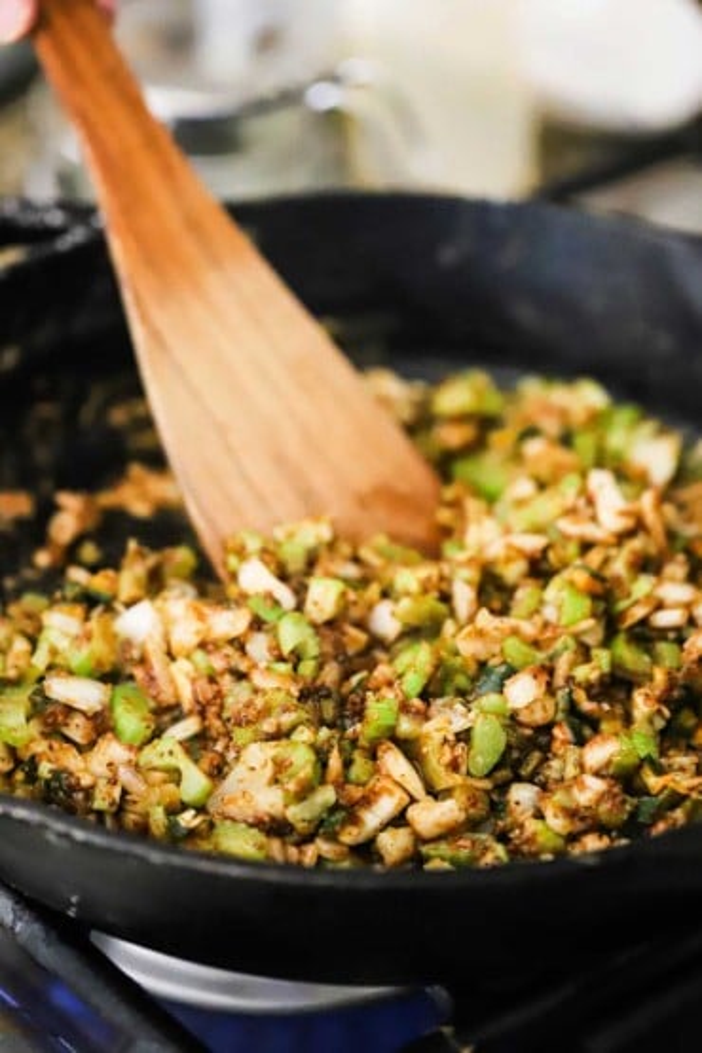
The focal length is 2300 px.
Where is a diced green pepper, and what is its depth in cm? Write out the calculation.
Pixel: (181, 765)
Edge pixels: (150, 742), (207, 797)
Size in the image = √((207 − 150)² + (797 − 742)²) = 79 px
True size ≈ 1.9 cm
Depth = focal length × true size / size in the image = 2300 × 1.9 / 79 = 55.3 cm
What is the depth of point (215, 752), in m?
0.56
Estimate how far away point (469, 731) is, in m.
0.56
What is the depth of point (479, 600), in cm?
61.2
